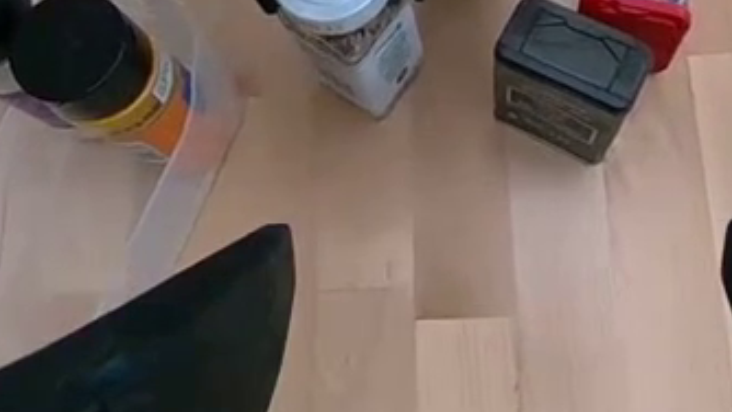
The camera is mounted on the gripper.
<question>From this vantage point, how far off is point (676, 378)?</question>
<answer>31.3 cm</answer>
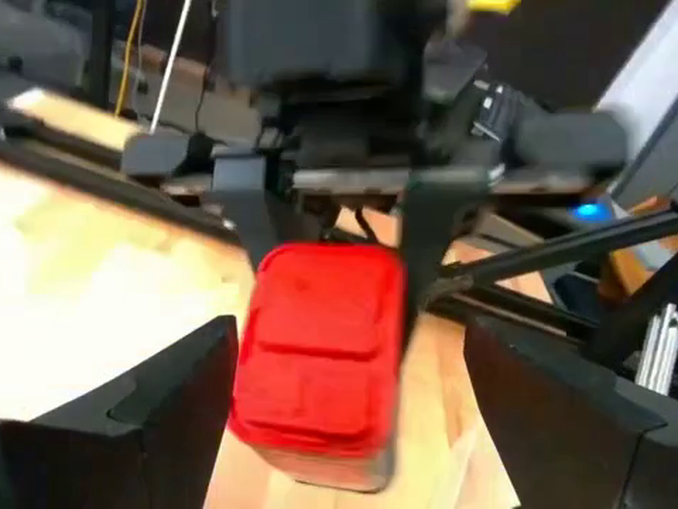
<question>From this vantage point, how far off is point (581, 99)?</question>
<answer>290.9 cm</answer>
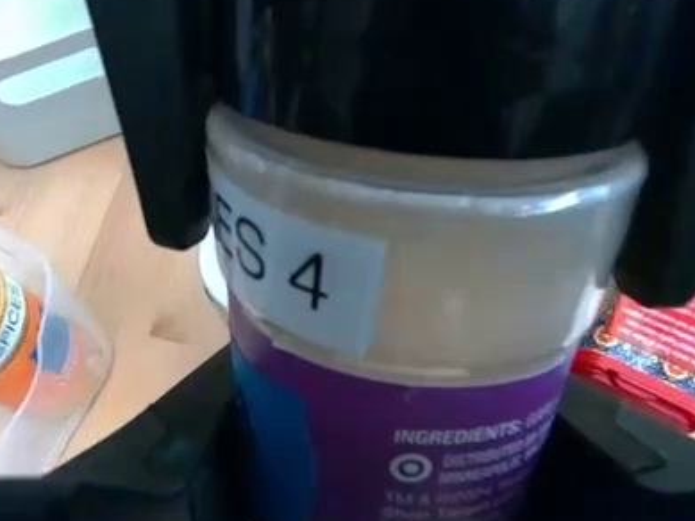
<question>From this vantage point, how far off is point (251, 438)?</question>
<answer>7.3 cm</answer>
